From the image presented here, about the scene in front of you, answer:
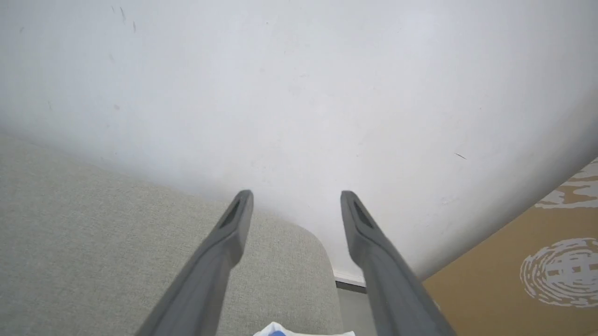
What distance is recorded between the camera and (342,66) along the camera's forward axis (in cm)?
38.4

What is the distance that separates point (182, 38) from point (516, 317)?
0.828 metres

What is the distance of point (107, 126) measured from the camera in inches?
17.67

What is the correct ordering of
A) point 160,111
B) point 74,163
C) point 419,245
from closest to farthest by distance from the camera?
point 74,163, point 160,111, point 419,245

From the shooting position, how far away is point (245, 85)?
0.403 m

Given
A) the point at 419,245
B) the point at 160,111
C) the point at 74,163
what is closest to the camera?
the point at 74,163

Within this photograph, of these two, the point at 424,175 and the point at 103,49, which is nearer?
the point at 103,49

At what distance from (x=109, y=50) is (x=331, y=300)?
0.540 meters

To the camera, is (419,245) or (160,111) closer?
(160,111)

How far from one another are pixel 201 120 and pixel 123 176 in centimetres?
16.1

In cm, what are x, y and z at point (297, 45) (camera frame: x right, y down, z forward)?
(0.2, -19.4, 36.6)

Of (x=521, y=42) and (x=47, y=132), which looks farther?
(x=47, y=132)

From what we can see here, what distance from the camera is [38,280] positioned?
21.4cm

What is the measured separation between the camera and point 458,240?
0.660m

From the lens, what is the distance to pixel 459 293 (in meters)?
0.580

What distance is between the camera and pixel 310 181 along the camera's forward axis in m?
0.530

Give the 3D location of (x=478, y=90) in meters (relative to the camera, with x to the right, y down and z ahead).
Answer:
(0.329, -0.139, 0.405)

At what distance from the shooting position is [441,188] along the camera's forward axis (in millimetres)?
541

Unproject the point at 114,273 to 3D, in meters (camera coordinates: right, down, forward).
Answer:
(-0.202, 0.118, 0.251)

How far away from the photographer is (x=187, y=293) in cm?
6.2

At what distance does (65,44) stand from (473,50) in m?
0.672

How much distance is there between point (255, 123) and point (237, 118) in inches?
1.41

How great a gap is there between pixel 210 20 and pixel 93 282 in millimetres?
372
